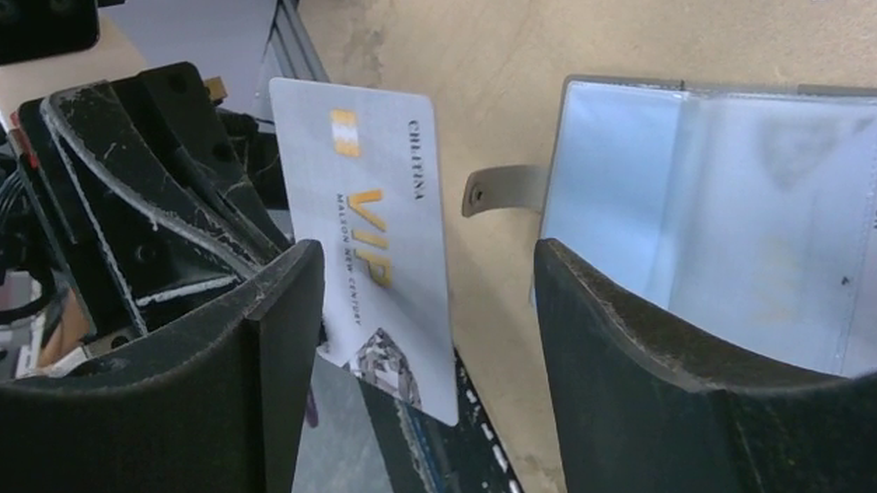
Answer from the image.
Find the distance between the white card located at (x=355, y=133) and the camera.
A: 14 cm
B: 55 cm
C: 7 cm
D: 28 cm
A
Looking at this frame, should the TCP go left to align with the white card located at (x=355, y=133)?
A: No
B: Yes
B
